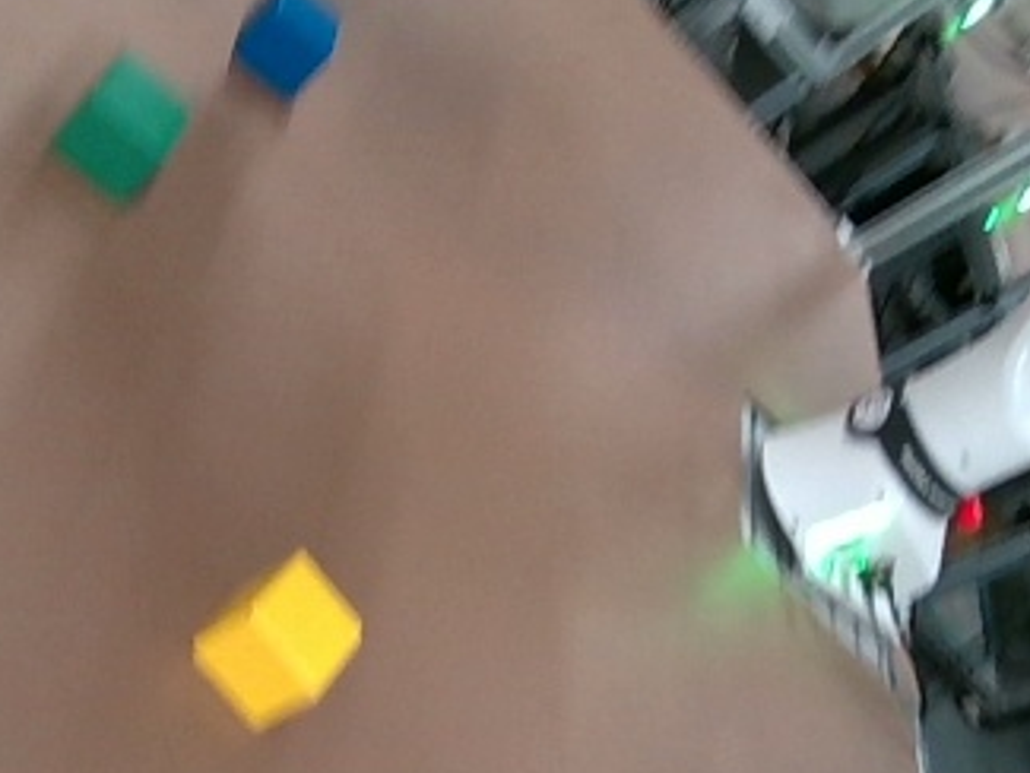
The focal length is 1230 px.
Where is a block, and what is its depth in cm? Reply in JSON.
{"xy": [277, 647], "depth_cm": 56.3}
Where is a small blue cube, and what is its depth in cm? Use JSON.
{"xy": [289, 30], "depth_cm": 80.2}
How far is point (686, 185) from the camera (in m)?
1.363
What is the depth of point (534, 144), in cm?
112.5
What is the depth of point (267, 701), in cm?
58.3
